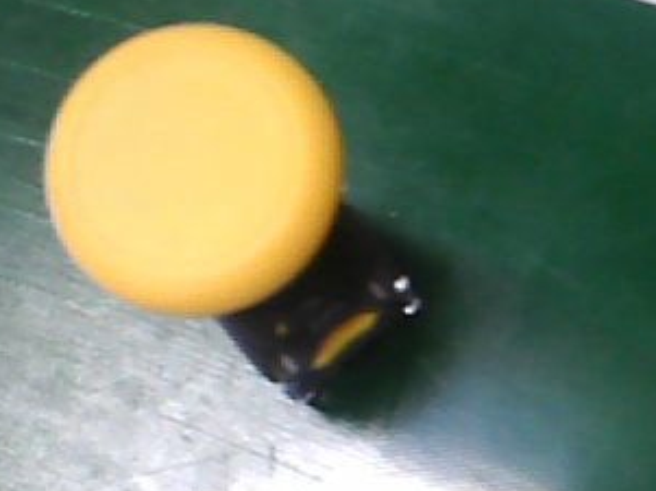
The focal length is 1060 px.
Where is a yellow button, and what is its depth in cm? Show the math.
Pixel: (195, 149)
Edges: (46, 169), (341, 169)
Span in pixels = 341 - 46 = 295 px
Actual span ≈ 3.5 cm
Distance = focal length × actual span / span in pixels = 1060 × 3.5 / 295 = 12.6 cm
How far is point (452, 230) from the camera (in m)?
0.20
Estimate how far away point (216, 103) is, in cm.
12.6
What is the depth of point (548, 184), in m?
0.20
